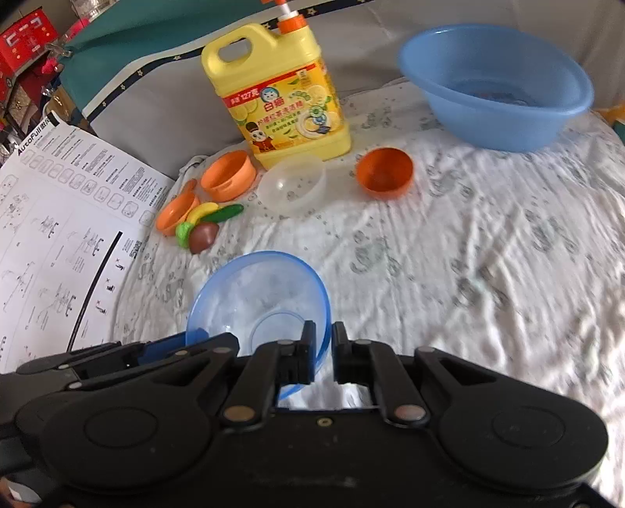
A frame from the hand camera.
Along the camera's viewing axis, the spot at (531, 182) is 26.8cm out.
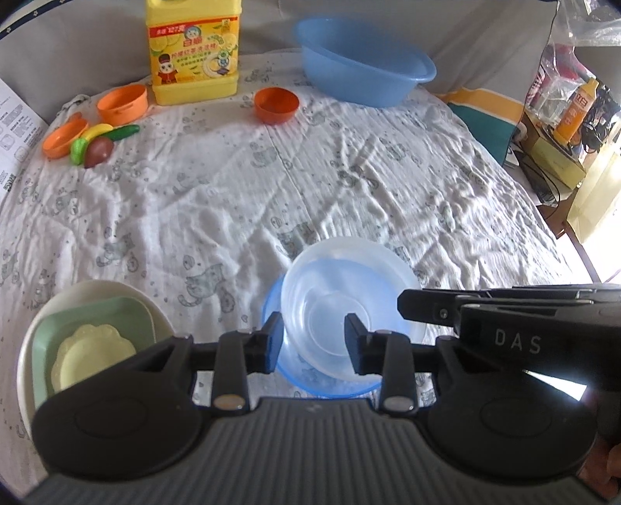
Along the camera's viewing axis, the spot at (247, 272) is 25.5cm out.
